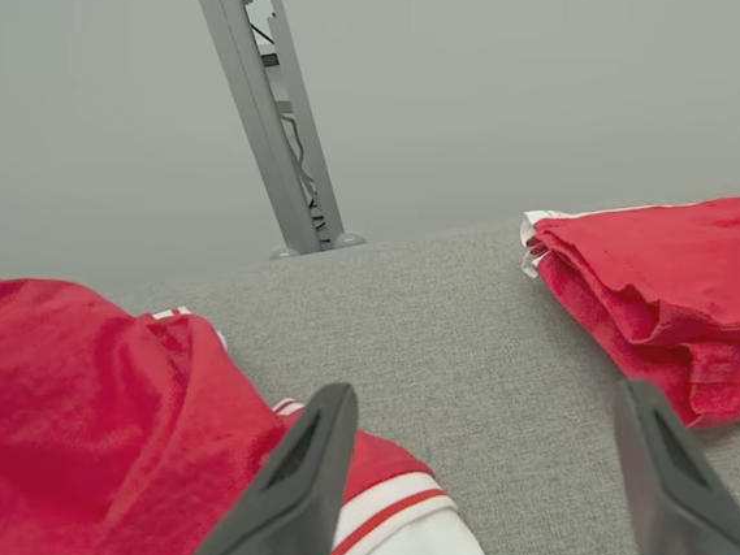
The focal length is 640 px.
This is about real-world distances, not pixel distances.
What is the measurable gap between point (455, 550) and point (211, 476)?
7.8 centimetres

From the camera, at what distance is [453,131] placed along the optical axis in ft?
2.20

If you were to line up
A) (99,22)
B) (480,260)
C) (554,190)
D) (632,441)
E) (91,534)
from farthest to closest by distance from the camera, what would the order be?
(554,190)
(99,22)
(480,260)
(91,534)
(632,441)

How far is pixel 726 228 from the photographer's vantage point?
0.942 feet

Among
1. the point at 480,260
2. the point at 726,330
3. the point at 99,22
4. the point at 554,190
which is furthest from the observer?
the point at 554,190

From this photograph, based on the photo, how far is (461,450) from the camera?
9.38 inches

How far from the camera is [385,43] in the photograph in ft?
2.06

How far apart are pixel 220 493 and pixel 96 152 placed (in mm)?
555

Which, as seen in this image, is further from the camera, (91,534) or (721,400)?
(91,534)

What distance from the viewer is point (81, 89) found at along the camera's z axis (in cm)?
64.8

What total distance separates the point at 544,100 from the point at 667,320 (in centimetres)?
49.5

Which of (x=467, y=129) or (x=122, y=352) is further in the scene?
(x=467, y=129)

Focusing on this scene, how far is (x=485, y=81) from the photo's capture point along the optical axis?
64.0 centimetres

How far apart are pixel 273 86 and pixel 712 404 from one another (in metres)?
0.55

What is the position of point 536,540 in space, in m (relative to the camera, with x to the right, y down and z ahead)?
(0.053, 0.085, 0.199)

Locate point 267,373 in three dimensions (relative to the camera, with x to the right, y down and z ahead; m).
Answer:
(-0.045, 0.045, 0.307)

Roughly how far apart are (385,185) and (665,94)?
1.022ft

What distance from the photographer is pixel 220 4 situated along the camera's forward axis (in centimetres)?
61.2

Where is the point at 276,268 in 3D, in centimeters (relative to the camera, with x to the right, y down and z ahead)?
(-5.7, -0.4, 42.5)

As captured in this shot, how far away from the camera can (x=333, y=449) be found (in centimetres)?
9.2

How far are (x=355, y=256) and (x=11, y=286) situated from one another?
18.9 centimetres

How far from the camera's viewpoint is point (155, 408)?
0.24 metres

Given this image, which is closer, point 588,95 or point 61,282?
point 61,282
